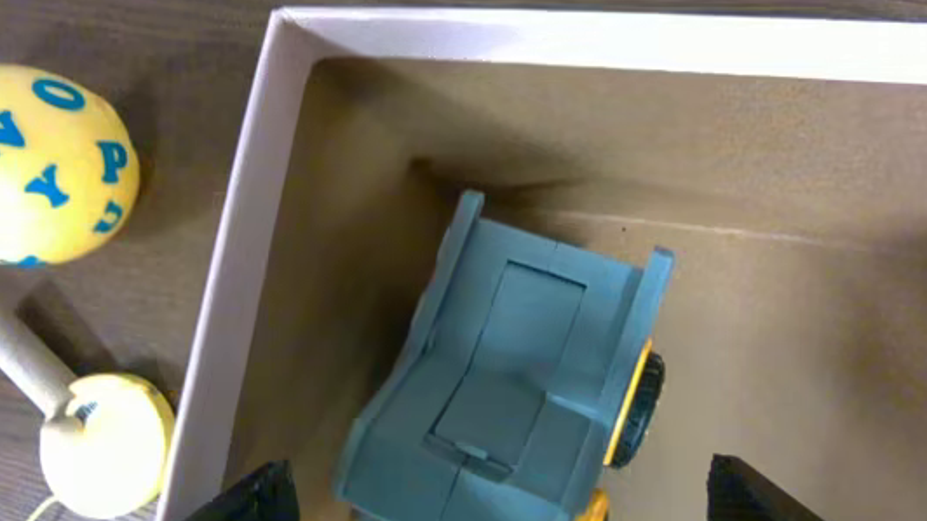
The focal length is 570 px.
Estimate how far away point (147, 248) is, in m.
0.22
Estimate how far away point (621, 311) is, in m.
0.12
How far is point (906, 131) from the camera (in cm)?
9.9
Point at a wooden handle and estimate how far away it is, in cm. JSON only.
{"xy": [9, 344], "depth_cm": 20.7}
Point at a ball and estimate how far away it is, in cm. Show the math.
Position in the image: (35, 178)
Opposite edges: (36, 70), (36, 265)
Size in the image = 265 − 70 = 195 px
True size ≈ 6.4 cm
Distance = focal length × true size / size in the image = 570 × 6.4 / 195 = 18.7 cm
